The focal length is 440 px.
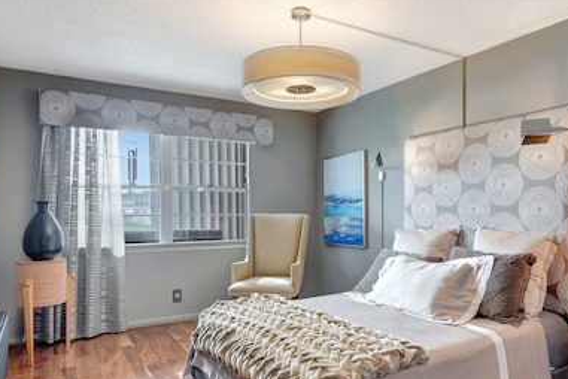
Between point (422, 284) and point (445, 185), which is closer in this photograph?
point (422, 284)

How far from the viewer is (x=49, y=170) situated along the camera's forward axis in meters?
4.02

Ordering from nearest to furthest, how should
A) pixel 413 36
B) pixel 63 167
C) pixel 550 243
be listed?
pixel 550 243
pixel 413 36
pixel 63 167

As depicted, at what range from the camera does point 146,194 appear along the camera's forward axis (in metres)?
4.62

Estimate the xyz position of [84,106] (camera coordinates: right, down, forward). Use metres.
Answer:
(-1.77, -0.73, 4.11)

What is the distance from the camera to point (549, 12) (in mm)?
2701

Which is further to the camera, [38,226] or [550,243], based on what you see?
[38,226]

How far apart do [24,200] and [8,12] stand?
1701mm

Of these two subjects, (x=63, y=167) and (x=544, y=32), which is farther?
(x=63, y=167)

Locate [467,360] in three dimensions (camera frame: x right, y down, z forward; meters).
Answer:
(0.90, 0.84, 2.03)

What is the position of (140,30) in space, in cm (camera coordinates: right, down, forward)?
(-97, -108, 314)

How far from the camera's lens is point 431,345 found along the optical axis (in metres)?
2.03

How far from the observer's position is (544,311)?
265 cm

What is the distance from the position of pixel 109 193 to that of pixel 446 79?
10.5 ft

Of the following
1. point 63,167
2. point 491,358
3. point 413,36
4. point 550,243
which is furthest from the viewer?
point 63,167

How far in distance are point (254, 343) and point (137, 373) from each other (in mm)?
1456

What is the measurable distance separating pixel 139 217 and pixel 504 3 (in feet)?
12.1

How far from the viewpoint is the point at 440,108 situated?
145 inches

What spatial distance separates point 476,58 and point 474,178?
0.94 metres

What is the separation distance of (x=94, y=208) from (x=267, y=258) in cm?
168

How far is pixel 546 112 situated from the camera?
2.81 metres

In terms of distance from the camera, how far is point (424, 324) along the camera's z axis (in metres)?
2.40

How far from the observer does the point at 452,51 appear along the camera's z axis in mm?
3378
